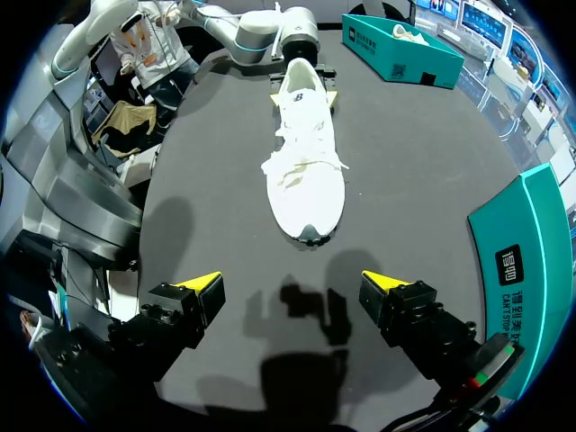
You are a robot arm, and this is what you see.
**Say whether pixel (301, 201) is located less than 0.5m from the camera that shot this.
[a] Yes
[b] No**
a

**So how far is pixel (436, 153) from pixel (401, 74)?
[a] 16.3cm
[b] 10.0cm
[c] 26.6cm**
c

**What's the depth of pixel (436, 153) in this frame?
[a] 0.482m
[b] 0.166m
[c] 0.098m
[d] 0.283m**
d

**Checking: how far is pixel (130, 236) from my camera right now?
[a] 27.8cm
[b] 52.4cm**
b

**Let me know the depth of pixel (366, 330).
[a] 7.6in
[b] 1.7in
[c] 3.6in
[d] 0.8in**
a

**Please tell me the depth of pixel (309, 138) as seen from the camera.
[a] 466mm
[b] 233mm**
b

